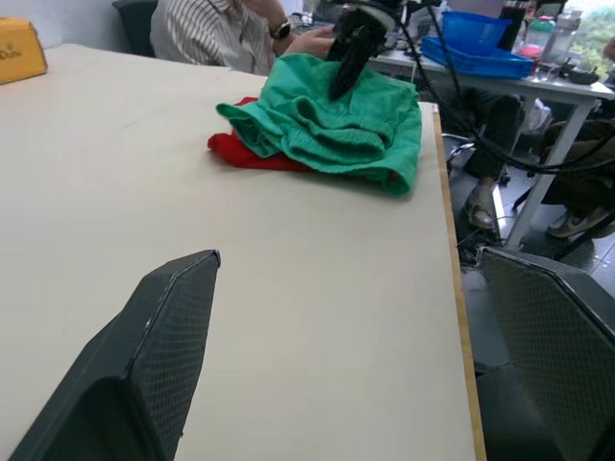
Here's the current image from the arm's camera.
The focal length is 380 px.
### how far away is pixel (153, 351) from the camera in this shot
Report lengths in millimetres.
61

### Depth of pixel (104, 15) from the viewer, in millimetres?
813

### Pixel (428, 192) — depth, in millimetres?
393

### Are the camera and pixel (194, 273) less than 200 mm apart? Write 1 for yes and 0 for no.
1

### Estimate the distance from the camera to pixel (172, 318). Report lengths in millimetres.
69

